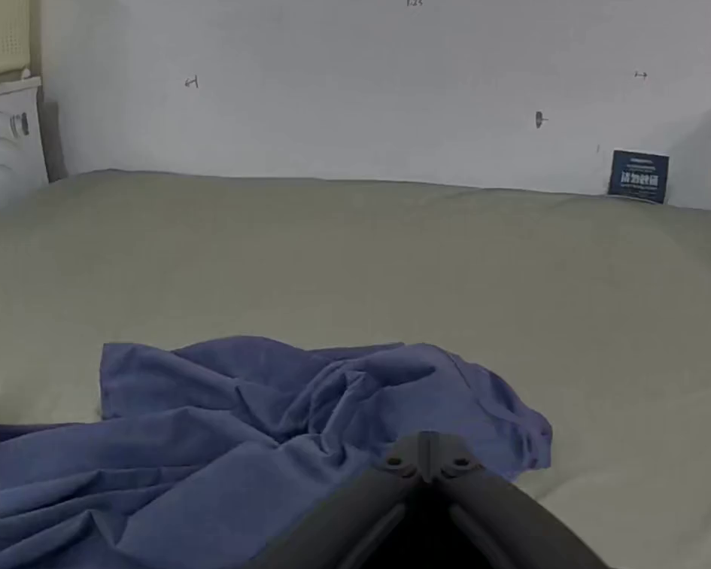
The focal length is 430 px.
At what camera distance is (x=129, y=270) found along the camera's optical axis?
621mm

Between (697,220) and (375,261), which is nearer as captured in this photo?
(375,261)

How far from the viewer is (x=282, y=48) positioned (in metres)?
1.01

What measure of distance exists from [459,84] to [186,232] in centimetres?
72.6

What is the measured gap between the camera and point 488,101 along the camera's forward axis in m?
0.97

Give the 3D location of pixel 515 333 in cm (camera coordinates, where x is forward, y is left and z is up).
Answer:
(46.1, -18.0, -5.8)

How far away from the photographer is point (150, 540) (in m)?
0.21

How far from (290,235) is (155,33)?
0.88 m

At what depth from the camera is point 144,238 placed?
0.74 metres

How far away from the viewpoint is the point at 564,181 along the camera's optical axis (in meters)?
1.01

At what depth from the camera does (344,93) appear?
103.7 cm

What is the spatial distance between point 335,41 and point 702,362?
1043 mm

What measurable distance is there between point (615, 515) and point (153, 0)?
4.917 ft

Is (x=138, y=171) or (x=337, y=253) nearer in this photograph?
(x=337, y=253)

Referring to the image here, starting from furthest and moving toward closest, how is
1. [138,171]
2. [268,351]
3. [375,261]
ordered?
[138,171]
[375,261]
[268,351]

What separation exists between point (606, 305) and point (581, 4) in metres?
0.81

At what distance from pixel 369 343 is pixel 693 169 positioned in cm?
108.5

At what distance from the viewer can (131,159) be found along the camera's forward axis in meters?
1.26

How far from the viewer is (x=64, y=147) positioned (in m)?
1.30

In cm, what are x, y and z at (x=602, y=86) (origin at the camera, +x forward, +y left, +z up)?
(87.7, -61.4, 50.2)

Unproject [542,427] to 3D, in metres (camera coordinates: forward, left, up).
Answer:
(0.316, -0.149, -0.121)

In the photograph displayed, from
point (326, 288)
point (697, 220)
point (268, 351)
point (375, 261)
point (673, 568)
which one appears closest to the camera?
point (673, 568)

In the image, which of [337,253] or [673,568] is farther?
[337,253]
